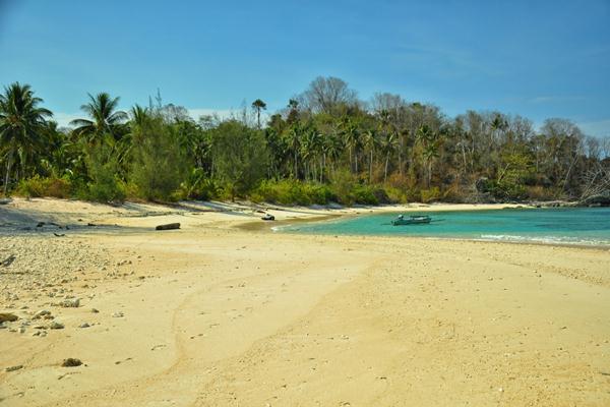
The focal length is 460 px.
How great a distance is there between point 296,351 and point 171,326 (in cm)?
220

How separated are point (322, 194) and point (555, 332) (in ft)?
186

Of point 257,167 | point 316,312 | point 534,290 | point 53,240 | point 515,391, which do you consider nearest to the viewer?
point 515,391

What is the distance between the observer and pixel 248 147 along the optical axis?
5656cm

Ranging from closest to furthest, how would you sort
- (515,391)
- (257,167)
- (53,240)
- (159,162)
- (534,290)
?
(515,391), (534,290), (53,240), (159,162), (257,167)

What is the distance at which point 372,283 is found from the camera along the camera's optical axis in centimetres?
1083

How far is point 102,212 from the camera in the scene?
116ft

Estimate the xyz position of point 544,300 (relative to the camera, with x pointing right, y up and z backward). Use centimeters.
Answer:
(483, -196, -920)

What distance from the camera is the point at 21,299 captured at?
8.25 metres

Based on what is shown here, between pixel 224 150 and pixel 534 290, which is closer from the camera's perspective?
pixel 534 290

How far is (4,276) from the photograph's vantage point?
10.1 m

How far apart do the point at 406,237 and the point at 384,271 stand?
41.8ft

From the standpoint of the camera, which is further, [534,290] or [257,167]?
[257,167]

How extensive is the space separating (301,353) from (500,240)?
797 inches

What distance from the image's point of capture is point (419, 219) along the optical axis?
1500 inches

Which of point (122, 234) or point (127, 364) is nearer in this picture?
point (127, 364)

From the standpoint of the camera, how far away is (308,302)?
880 centimetres

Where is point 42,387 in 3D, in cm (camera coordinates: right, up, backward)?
(-282, -197, -489)

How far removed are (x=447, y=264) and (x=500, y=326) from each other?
6.84 m

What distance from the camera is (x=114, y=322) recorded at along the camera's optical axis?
7176 millimetres

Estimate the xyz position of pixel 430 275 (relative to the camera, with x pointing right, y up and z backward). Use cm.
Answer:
(330, -188, -1198)

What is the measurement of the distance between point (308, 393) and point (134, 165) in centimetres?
4315

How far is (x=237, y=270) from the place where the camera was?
12414 millimetres
